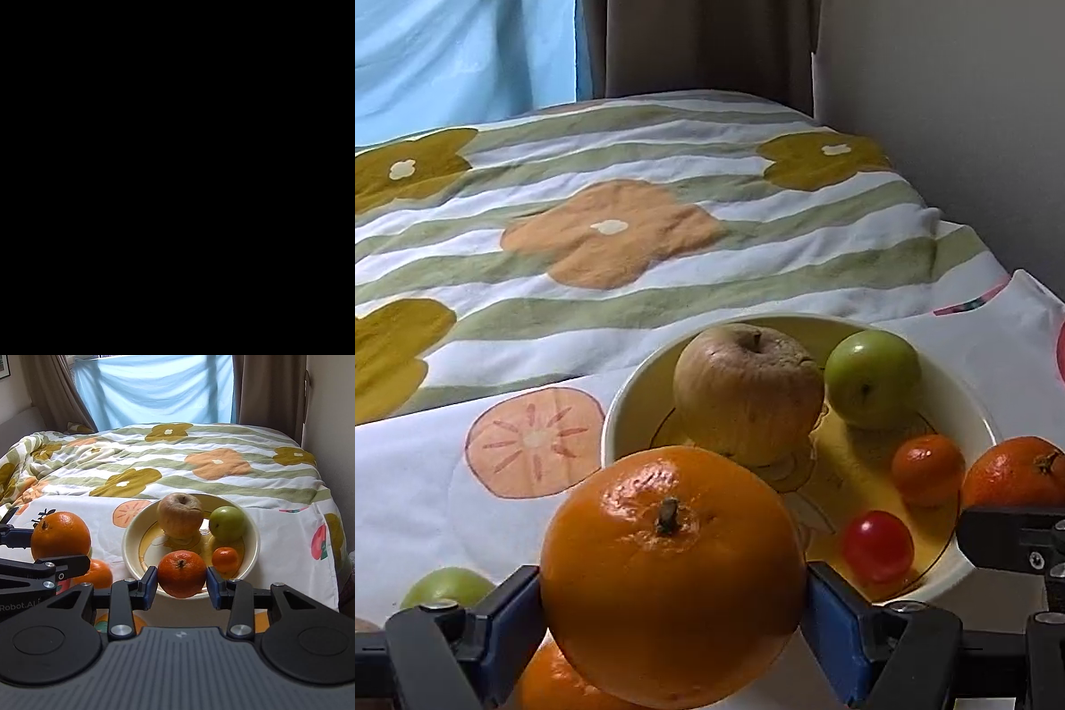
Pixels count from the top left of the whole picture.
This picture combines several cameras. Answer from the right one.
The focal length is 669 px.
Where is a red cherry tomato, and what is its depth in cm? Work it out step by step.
Location: (879, 547)
Endpoints: (850, 567), (906, 527)
Size in the image = √((906 - 850)² + (567 - 527)²) = 69 px
True size ≈ 3.0 cm
Distance = focal length · true size / size in the image = 669 · 3.0 / 69 = 29.1 cm
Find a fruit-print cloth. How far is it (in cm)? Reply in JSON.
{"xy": [374, 514], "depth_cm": 33.5}
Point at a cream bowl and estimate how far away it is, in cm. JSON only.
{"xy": [629, 404], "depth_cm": 34.3}
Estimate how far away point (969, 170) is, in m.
1.024
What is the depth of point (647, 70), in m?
1.349
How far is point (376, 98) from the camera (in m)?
1.312
